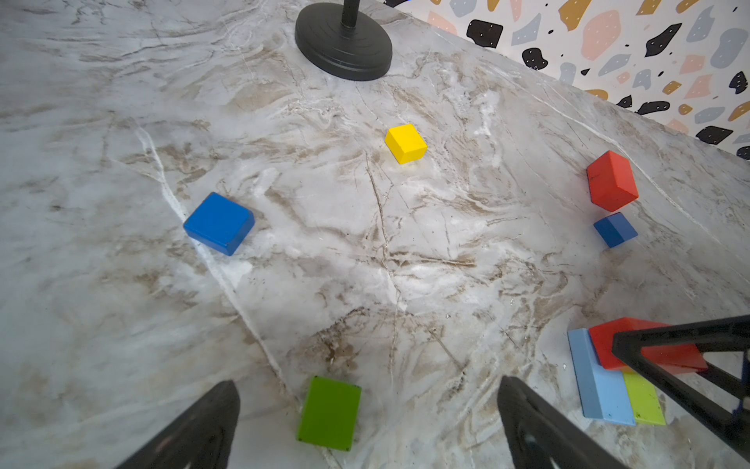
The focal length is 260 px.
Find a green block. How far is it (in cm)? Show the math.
Location: (328, 412)
Edge pixels: (302, 407), (356, 419)
Size in pixels = √((356 - 302)² + (419 - 407)²) = 55 px
Real size ≈ 3.0 cm
Distance = focal length × real size / size in pixels = 260 × 3.0 / 55 = 14.2 cm
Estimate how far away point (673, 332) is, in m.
0.157
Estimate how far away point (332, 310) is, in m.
0.182
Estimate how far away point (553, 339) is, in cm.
21.9
